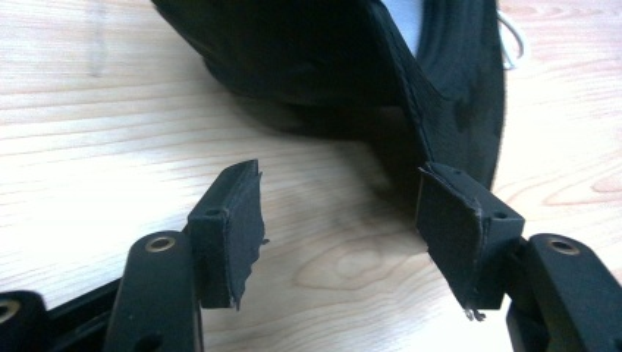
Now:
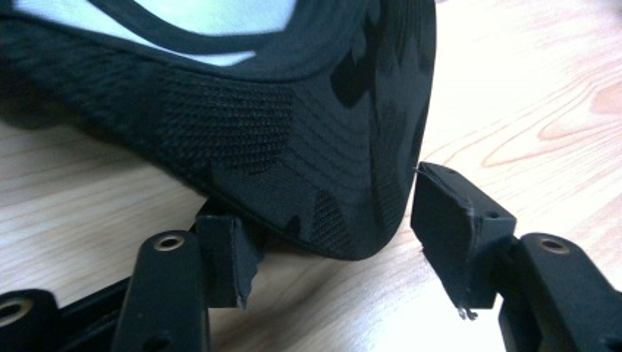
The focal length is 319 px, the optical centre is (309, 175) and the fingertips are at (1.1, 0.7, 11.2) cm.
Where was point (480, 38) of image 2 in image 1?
[542, 103]
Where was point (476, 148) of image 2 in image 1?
[537, 190]
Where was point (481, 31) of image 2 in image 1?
[543, 97]
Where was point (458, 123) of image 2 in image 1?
[522, 168]
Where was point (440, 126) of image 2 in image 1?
[510, 168]
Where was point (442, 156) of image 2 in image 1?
[509, 191]
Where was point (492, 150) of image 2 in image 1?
[551, 193]
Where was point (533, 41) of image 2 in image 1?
[588, 111]
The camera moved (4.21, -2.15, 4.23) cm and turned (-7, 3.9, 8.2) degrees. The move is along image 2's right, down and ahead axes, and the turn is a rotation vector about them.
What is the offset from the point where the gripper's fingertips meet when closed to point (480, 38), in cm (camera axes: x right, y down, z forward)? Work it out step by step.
In image 1: (542, 103)
Lens distortion: small
Without the rotation = (542, 103) rotated by (7, -3.9, -8.2) degrees = (504, 34)
Disparity in x = 504 − 480 = 24 px
Pixels from centre = 504 − 309 = 195 px
Depth = (focal length × move right − pixels from centre × move ahead) ÷ disparity = (319 × 4.21 − 195 × 4.23) ÷ 24 = (1342.99 − 824.85) ÷ 24 = 518.14 ÷ 24 = 21.6 cm
Right of the camera ≈ 11.8 cm
Down from the camera ≈ -9.3 cm
Offset = (right, down, depth) − fingertips = (11.8, -9.3, 21.6) − (1.1, 0.7, 11.2) = (10.7, -10.0, 10.4) cm
Between the fingers? no
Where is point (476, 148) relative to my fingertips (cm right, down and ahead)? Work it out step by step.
In image 1: (537, 190)
Lens distortion: small, but the point shifts too little to triangulate reliably
Estimated depth ≈ 16.4 cm
Right of the camera = (x − centre x) × depth ÷ focal length = (476 − 309) × 16.4 ÷ 319 = 8.6 cm
Down from the camera = (y − centre y) × depth ÷ focal length = (148 − 175) × 16.4 ÷ 319 = -1.4 cm
Offset = (right, down, depth) − fingertips = (8.6, -1.4, 16.4) − (1.1, 0.7, 11.2) = (7.5, -2.1, 5.2) cm
Between the fingers? no
